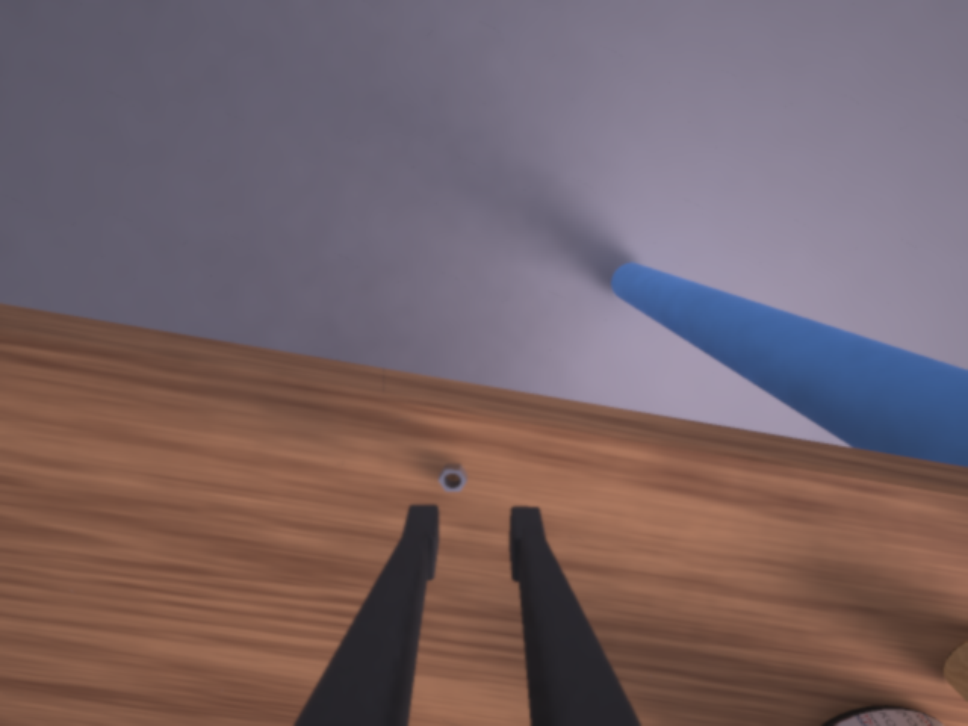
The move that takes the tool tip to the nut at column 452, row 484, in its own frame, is 1cm to the left, 0cm up and 2cm forward.
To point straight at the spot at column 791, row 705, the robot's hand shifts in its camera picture down.
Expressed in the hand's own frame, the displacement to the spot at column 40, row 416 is 17cm to the left, 3cm up and 3cm forward.
